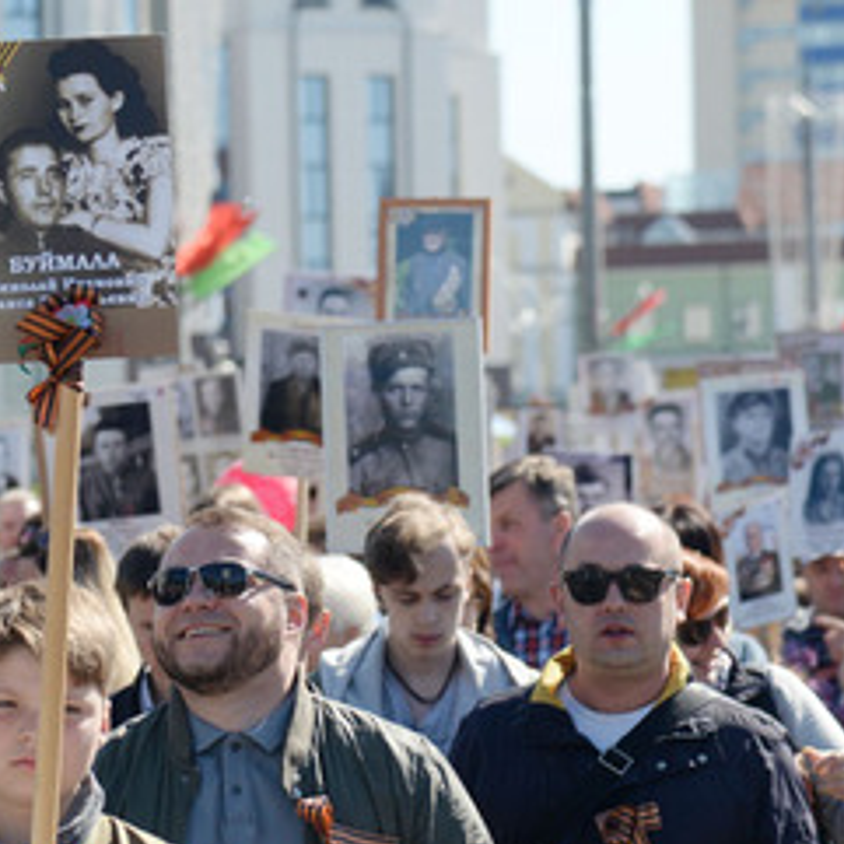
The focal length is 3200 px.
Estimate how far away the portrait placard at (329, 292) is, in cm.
1359.4
